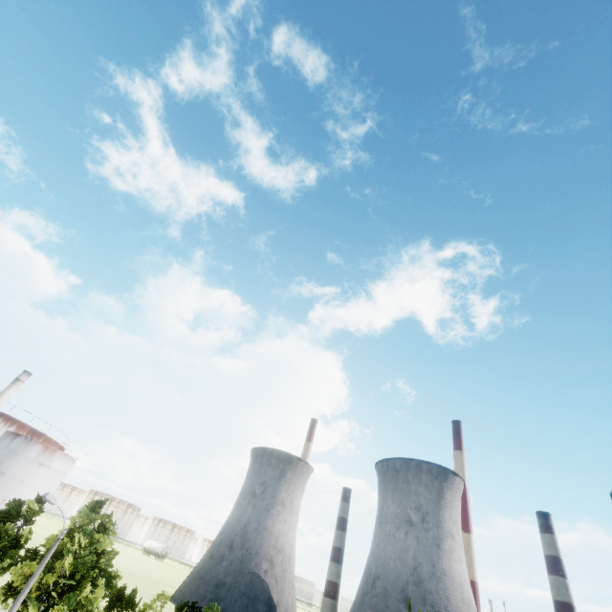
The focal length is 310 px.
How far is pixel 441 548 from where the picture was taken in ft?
232

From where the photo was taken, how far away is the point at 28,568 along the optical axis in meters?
19.7

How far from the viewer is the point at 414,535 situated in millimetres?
72562

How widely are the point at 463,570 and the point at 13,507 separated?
86.6 metres

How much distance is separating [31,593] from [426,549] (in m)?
77.7

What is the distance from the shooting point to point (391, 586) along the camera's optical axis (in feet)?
218

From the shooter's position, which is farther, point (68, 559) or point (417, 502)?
point (417, 502)

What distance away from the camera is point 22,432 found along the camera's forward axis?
7856 centimetres

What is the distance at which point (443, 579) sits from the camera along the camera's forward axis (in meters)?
66.2

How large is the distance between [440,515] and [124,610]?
80008mm

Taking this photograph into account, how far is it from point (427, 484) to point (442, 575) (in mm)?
17904

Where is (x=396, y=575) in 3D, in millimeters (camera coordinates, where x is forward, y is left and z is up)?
(67750, -20007, -59599)

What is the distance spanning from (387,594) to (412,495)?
2089 cm

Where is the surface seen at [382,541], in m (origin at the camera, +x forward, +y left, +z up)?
(75.31, -18.95, -58.01)

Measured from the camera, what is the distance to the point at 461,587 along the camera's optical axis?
6662cm

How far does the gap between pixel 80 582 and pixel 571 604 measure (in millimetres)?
89210

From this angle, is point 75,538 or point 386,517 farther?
point 386,517

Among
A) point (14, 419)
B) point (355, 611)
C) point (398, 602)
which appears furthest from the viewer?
point (14, 419)

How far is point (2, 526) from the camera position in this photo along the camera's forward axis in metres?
28.2

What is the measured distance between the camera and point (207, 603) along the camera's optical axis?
76875 millimetres

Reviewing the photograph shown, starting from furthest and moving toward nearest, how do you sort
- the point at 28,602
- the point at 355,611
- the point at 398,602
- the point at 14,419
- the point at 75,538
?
the point at 14,419
the point at 355,611
the point at 398,602
the point at 75,538
the point at 28,602

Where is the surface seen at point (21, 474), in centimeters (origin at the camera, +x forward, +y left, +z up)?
(5078, 4721, -2801)
